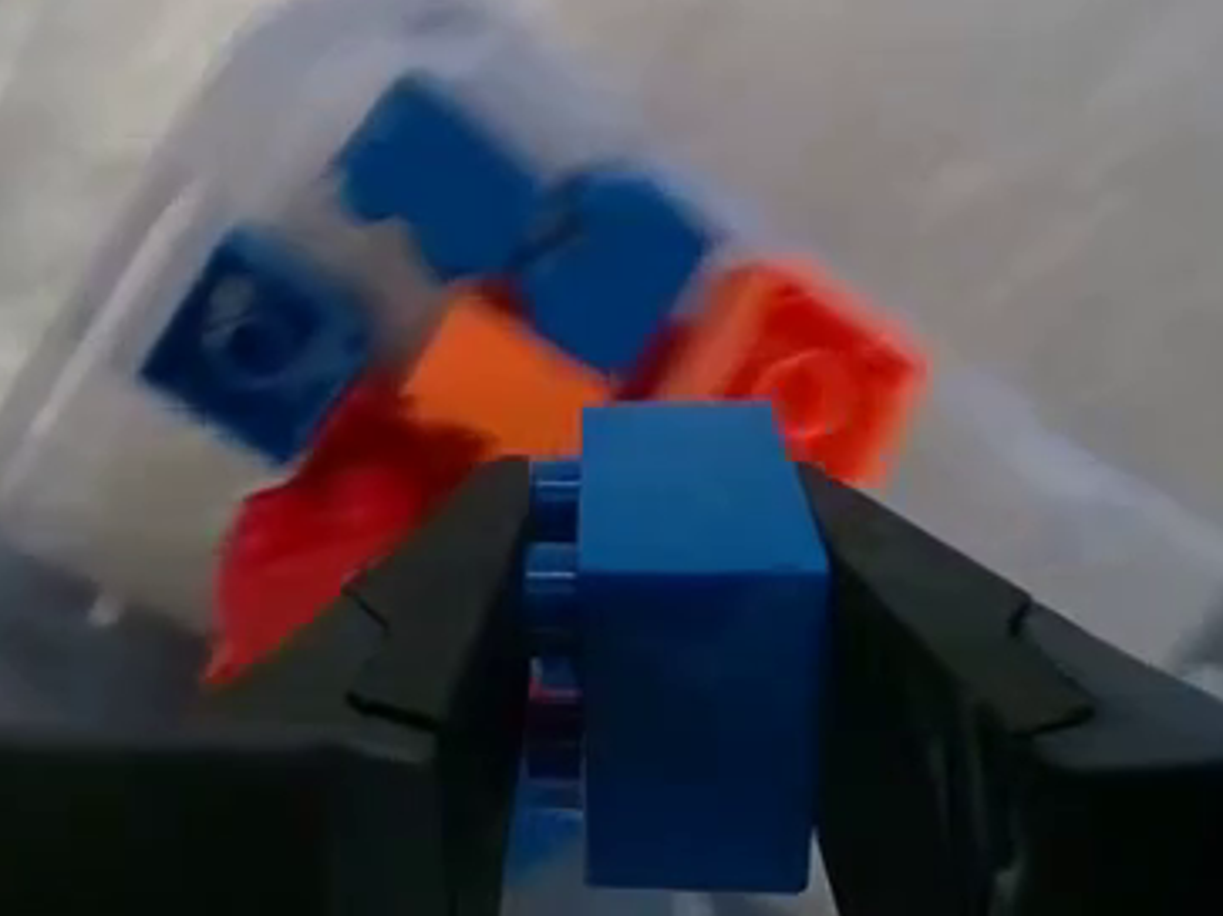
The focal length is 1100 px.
If objects were handed over in order from the top of the image to the bottom, which of the small orange block at pixel x=783, y=345 or the small red plastic brick at pixel x=318, y=527 would be handed over first?
the small orange block
Seen from in front of a backlit sign showing this photo, does the blue four-stud block at pixel x=429, y=176 appear to the right or left of the small orange block at pixel x=783, y=345?
left
Does moving the small orange block at pixel x=783, y=345 a short way to the right in the image take it farther from the blue four-stud block at pixel x=429, y=176?
yes
Zoomed in at the bottom of this image and scrolling up, which of the small orange block at pixel x=783, y=345 or the blue four-stud block at pixel x=429, y=176 comes into view first?
the small orange block
Would the small red plastic brick at pixel x=318, y=527 be on the left or right hand side of a person facing the camera head-on?
right
Trimming the image upward from its lower edge, which of the blue four-stud block at pixel x=429, y=176 or the small red plastic brick at pixel x=318, y=527 is the last to be trimmed off?
the blue four-stud block
